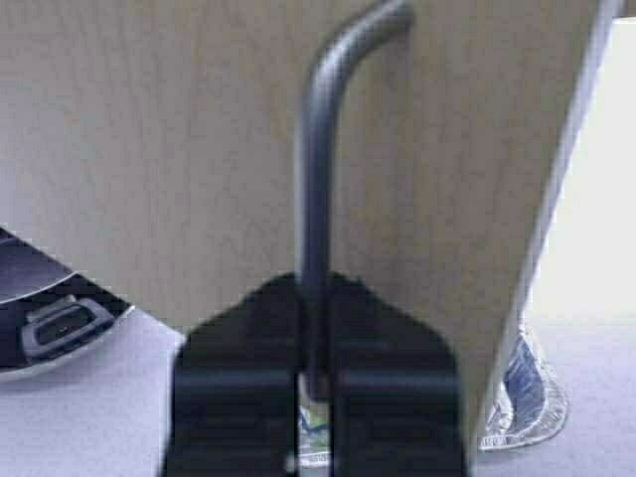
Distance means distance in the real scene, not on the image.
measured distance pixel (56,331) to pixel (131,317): 0.142 m
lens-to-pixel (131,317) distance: 0.690 m
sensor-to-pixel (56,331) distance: 0.550 m
